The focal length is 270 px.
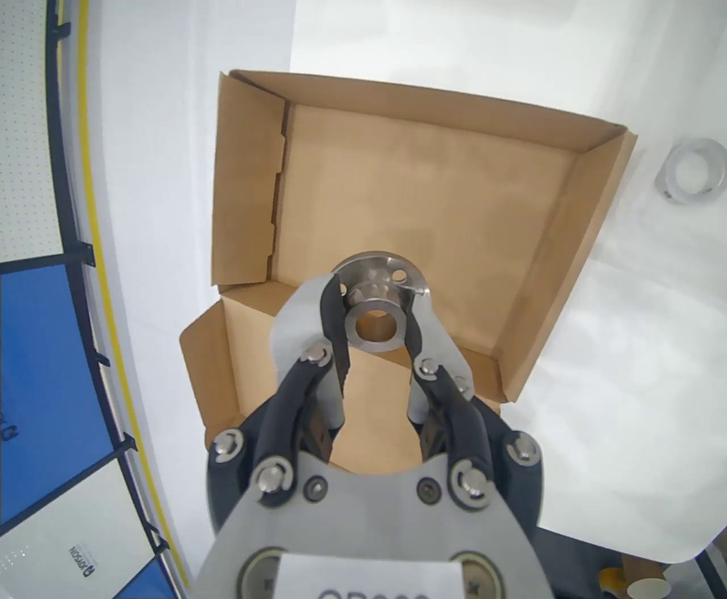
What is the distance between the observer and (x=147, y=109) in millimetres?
951

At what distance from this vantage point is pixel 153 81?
90.5 cm

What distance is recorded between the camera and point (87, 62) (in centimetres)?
91.7

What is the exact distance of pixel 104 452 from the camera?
4.979ft

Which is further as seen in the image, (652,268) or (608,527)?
(608,527)

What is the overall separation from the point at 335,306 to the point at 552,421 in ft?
0.953

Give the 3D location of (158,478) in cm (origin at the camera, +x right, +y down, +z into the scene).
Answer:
(-132.1, 115.9, 167.9)

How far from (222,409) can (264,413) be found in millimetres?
338

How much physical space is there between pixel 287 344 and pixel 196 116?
1146mm

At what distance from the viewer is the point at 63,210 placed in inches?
46.54

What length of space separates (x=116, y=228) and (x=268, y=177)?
139.1cm

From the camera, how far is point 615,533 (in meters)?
0.281

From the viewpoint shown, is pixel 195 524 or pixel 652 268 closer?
pixel 652 268

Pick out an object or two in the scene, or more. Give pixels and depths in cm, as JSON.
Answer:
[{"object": "lid", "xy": [250, 351], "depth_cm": 32.3}, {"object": "flanged hub", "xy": [374, 328], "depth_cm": 14.1}]

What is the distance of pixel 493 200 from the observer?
0.792ft

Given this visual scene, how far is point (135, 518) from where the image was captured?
184.8 cm

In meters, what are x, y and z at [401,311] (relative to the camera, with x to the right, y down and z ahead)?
(0.020, 0.005, 0.129)

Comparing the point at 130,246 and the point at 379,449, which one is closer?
the point at 379,449
